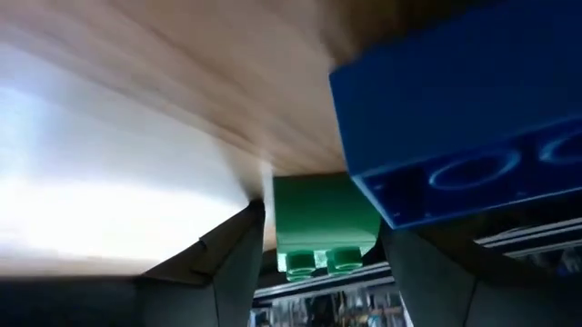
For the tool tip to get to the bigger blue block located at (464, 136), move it 1 centimeter to the right, 4 centimeters up and 6 centimeters back.
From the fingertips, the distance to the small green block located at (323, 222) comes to 2 centimeters.
